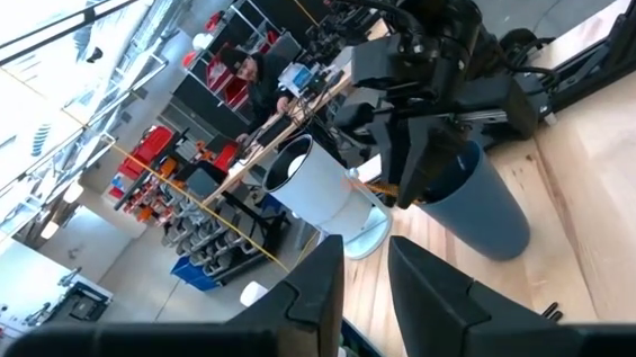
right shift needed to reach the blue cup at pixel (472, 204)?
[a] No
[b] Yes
b
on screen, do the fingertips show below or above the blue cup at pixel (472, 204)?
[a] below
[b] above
a
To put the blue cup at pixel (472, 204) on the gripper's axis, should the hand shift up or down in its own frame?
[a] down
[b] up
a
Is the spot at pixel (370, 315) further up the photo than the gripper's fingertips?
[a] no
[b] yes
a
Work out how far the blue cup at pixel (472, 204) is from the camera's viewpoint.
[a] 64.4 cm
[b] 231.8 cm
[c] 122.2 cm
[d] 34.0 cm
d
